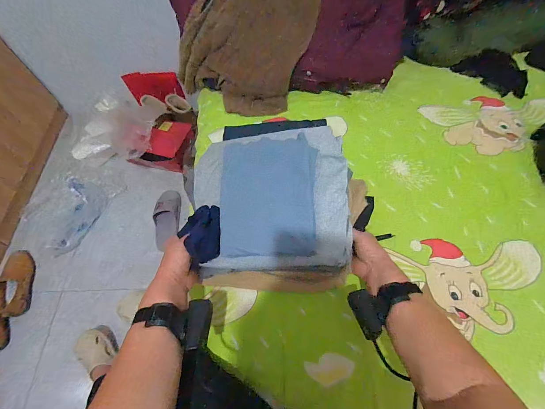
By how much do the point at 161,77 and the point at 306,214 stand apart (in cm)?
135.2

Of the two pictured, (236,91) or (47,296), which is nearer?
(236,91)

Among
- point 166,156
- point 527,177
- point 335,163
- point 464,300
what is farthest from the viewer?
point 166,156

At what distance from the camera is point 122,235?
1239 mm

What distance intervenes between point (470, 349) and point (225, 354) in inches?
14.83

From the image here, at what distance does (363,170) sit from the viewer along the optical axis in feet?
2.14

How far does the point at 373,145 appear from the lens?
0.70 metres

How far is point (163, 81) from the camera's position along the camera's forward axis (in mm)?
1415

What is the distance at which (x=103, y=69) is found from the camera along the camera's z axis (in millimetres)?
1190

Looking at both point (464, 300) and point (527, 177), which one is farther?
point (527, 177)

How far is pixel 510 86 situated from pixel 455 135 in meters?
0.29

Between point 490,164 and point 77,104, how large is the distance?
150.7 centimetres

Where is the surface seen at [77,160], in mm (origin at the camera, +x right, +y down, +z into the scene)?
(-902, -205, 1233)

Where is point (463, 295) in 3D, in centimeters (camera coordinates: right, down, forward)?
(37.2, 17.8, 51.9)

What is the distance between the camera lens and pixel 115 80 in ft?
4.08

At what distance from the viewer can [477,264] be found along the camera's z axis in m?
0.55

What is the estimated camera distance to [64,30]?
1008mm

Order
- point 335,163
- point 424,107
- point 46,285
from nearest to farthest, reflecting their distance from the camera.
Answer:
1. point 335,163
2. point 424,107
3. point 46,285

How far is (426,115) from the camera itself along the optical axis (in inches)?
28.94

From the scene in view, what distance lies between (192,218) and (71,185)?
101.6 cm

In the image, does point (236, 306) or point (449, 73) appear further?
point (449, 73)

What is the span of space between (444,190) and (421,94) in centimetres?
32.9

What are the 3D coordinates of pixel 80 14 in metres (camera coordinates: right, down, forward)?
(-0.750, -0.740, 1.039)
